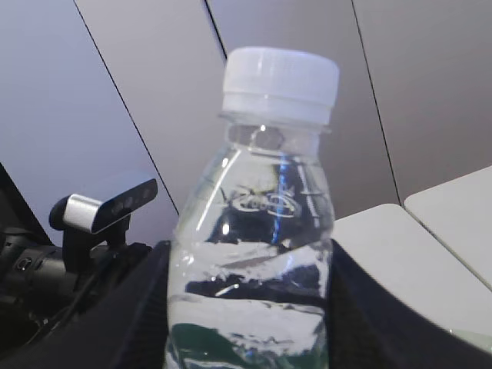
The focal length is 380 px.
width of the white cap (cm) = 1.8
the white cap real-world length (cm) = 3.1
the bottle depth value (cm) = 9.5
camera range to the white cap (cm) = 9.8
